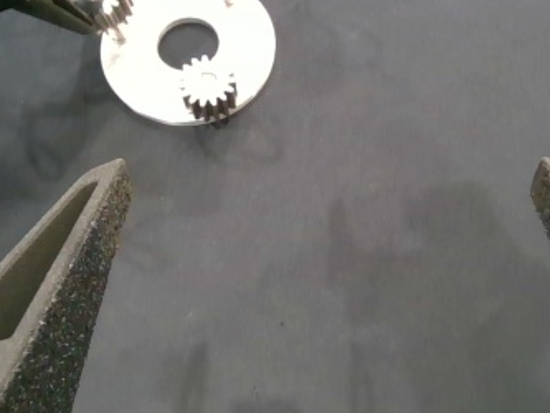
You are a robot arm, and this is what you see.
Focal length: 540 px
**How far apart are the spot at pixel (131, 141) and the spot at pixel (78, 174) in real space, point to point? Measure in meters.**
Around 0.046 m.

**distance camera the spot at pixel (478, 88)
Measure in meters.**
I'd estimate 0.417 m.

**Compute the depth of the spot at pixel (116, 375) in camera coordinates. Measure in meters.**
It's roughly 0.355 m from the lens.

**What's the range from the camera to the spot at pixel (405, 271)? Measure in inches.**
14.7 in.

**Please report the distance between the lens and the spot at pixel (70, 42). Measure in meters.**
Maybe 0.435 m.

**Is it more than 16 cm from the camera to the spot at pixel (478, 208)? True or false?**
True.

